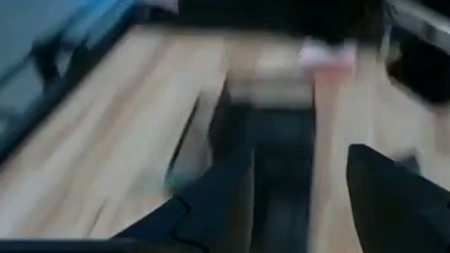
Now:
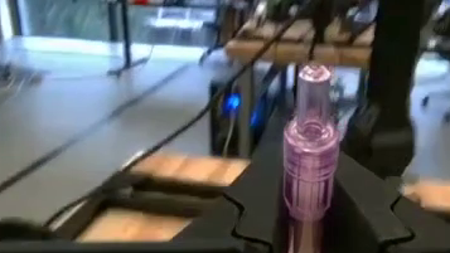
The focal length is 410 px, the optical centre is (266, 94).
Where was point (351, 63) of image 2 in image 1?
out of view
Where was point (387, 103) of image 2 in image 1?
moved
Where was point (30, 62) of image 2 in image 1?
out of view
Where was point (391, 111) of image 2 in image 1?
moved
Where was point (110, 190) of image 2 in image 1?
[131, 15]
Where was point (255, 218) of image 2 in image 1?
on the gripper
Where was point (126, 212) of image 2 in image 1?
[148, 31]
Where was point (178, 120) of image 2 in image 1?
out of view
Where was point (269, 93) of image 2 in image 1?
out of view
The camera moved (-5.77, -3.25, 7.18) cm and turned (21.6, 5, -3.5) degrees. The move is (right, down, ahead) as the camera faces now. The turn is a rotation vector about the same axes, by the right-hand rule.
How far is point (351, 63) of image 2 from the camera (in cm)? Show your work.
Same point in image 1: out of view, so can't triangulate
Depth ≈ 178.0 cm
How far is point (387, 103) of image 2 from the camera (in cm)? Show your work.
Same point in image 1: it moved, so can't triangulate
Depth ≈ 47.0 cm
